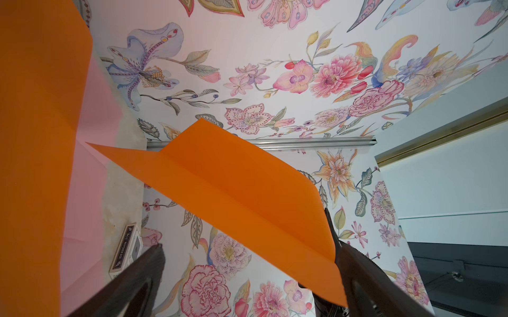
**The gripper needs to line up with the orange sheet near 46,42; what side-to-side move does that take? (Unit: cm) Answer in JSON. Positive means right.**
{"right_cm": -19.1}

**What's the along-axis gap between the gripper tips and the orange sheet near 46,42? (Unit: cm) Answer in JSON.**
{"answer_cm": 13.0}

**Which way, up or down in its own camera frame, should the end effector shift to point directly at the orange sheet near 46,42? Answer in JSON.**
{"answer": "up"}

